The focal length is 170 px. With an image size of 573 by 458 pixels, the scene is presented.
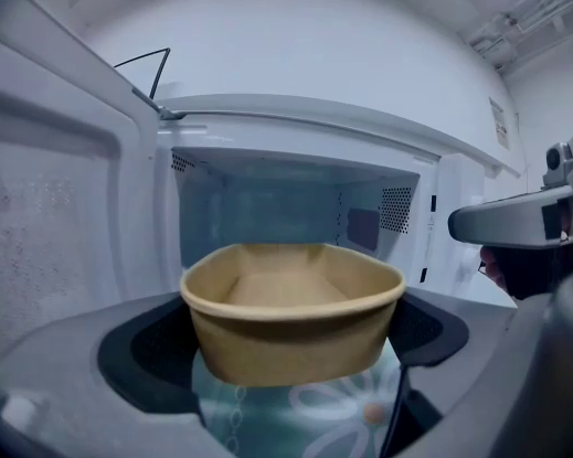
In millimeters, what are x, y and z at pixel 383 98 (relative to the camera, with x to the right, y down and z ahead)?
(568, -759, 714)

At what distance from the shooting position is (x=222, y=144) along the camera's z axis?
0.429 ft

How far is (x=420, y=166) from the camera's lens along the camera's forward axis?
0.166 metres

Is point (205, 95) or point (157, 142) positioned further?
point (205, 95)

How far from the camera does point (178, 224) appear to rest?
16.0cm

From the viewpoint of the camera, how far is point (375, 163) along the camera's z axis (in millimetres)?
156

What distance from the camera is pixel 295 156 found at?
0.152 m

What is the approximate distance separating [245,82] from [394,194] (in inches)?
36.84

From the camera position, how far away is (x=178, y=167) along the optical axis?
14.3 centimetres

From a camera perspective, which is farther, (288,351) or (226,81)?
(226,81)

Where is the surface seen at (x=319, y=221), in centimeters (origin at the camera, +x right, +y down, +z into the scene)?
(8.6, -2.0, 42.6)

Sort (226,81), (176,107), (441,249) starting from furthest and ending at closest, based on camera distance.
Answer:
(176,107)
(226,81)
(441,249)

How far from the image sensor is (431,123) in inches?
29.26

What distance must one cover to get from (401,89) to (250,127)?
4.020 feet

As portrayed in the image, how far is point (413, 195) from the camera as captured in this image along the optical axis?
0.610 feet

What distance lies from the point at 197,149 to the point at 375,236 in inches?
11.39

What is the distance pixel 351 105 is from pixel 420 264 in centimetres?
90.5

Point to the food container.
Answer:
[292,311]
